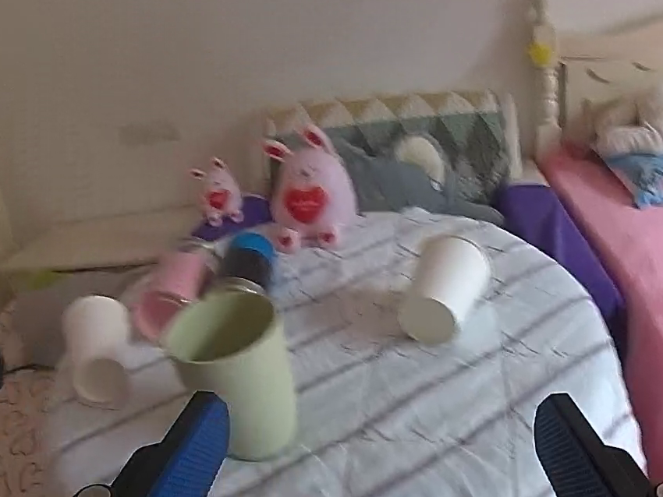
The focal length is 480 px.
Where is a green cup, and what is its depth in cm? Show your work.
Location: (221, 323)
Edge pixels: (202, 298), (286, 446)
Apparent size = sqrt((286 - 202)**2 + (446 - 298)**2) = 170 px
True size ~ 11.8 cm
Depth = focal length * true size / apparent size = 480 * 11.8 / 170 = 33.3 cm
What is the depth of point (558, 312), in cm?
43.5
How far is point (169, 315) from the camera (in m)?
0.440
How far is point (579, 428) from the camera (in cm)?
9.4
